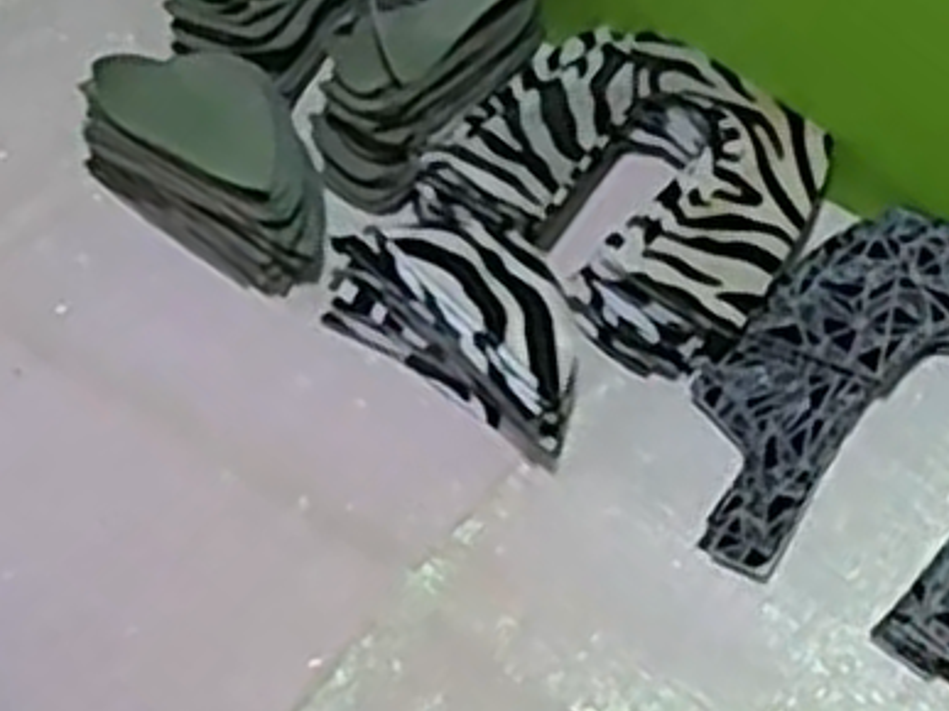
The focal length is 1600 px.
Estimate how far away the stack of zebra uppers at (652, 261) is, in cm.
73.2
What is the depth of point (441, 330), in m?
0.65
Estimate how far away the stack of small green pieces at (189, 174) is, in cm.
71.4
